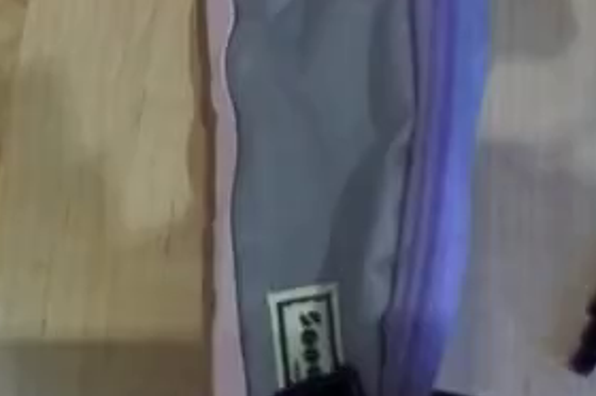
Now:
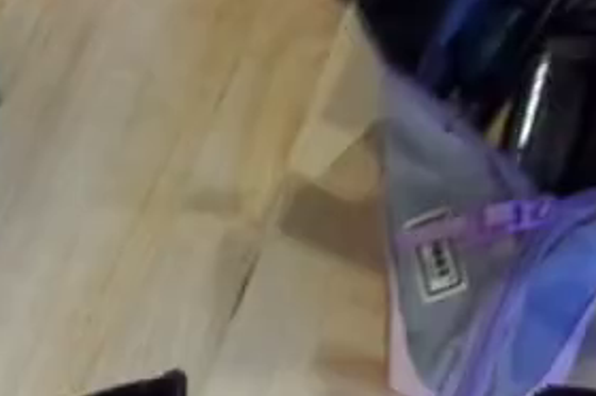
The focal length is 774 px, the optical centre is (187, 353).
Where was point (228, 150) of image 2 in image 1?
out of view
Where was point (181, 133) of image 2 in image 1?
out of view
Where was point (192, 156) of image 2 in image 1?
out of view
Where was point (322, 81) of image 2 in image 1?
[18, 83]
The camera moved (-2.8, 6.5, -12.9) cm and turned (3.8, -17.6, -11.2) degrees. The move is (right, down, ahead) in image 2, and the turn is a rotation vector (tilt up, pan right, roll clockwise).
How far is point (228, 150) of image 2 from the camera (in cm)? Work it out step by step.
In image 1: out of view, so can't triangulate
Depth ~ 41.1 cm
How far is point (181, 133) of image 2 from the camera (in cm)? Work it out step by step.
In image 1: out of view, so can't triangulate
Depth ~ 41.8 cm
